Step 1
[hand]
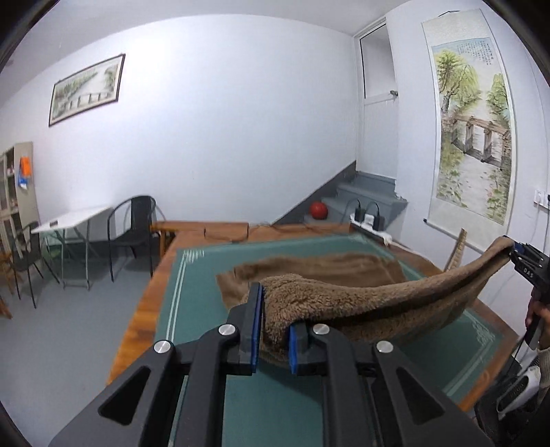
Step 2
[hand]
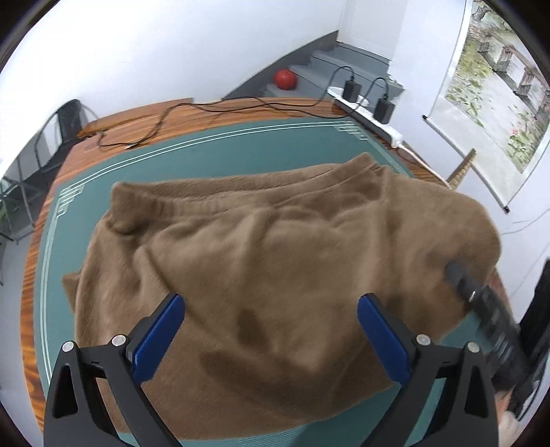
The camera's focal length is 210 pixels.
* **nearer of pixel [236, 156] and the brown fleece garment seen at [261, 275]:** the brown fleece garment seen at [261, 275]
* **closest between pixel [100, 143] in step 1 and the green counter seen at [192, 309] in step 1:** the green counter seen at [192, 309] in step 1
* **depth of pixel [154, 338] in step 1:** 0.35 metres
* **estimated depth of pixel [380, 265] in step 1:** 0.55 metres
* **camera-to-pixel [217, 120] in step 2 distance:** 0.43 metres
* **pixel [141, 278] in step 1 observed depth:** 1.76 metres
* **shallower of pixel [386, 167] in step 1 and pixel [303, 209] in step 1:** pixel [386, 167] in step 1
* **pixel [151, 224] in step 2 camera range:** 0.22 metres
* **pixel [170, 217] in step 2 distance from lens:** 0.23 metres
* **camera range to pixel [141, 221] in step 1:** 1.87 metres
